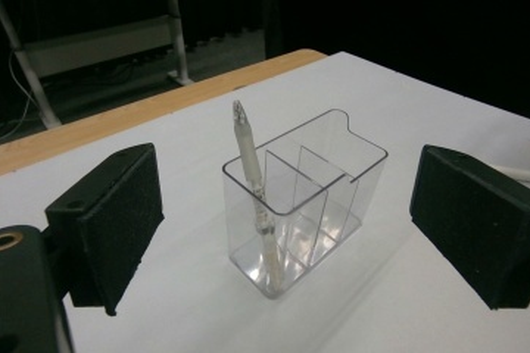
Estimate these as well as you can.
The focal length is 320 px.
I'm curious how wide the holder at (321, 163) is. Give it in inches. Best guess: 5.9 inches.
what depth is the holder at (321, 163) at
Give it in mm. The camera is 263 millimetres from the holder at (321, 163).
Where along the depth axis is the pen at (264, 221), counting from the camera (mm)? Looks like 203 millimetres.
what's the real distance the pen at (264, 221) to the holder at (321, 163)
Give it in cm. Roughly 8.6 centimetres in a straight line.
